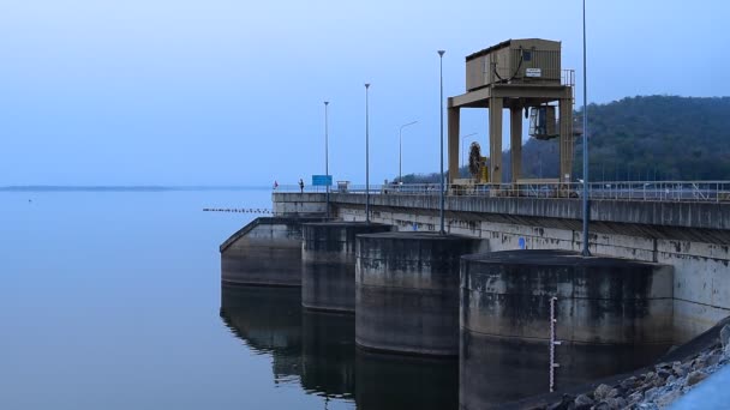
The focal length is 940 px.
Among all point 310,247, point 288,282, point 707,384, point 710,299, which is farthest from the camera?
point 288,282

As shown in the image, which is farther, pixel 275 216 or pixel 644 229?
pixel 275 216

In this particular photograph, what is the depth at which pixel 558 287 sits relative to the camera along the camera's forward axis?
25234 mm

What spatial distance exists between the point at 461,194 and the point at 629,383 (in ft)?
93.8

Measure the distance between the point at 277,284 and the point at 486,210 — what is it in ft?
88.0

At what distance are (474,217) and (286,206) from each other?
28.9 meters

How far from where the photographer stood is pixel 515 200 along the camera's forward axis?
33.6 metres

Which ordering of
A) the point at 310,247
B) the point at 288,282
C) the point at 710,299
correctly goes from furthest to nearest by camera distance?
the point at 288,282 → the point at 310,247 → the point at 710,299

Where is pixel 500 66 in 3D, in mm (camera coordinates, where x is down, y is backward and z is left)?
(-6252, -42406, -6089)

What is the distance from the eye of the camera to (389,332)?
3797cm

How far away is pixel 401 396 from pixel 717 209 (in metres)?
15.5

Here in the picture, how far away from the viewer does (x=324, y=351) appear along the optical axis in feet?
139

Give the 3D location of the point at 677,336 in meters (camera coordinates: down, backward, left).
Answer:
(3.43, -24.56, -8.17)

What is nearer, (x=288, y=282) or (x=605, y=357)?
(x=605, y=357)

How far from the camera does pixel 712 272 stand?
23.1 m

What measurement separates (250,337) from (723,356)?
113 feet

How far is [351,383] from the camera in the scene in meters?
36.7

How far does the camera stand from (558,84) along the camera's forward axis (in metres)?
42.4

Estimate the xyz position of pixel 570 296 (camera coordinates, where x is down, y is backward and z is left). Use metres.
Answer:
(2.45, -25.11, -5.50)

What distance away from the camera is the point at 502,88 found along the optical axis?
41906 mm

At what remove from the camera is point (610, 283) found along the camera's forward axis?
24594 mm

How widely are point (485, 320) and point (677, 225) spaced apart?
6282mm

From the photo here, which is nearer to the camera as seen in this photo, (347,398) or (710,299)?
(710,299)
